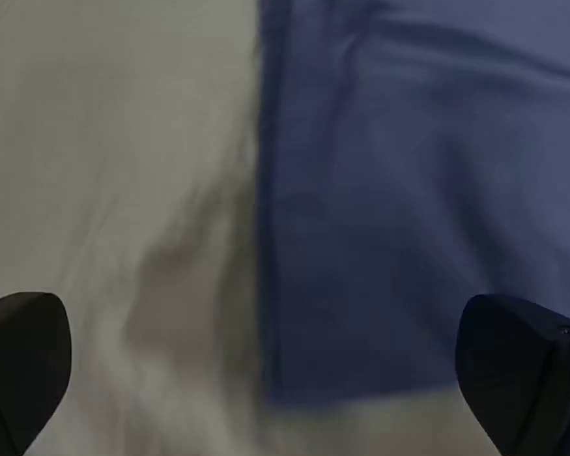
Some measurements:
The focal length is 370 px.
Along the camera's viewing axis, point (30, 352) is 7.1 cm out.
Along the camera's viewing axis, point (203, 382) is 12.1 cm out.
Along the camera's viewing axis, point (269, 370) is 12.7 cm out.
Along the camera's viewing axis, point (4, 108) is 12.1 cm out.
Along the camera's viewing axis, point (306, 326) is 13.1 cm out.
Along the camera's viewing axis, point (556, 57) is 18.6 cm out.
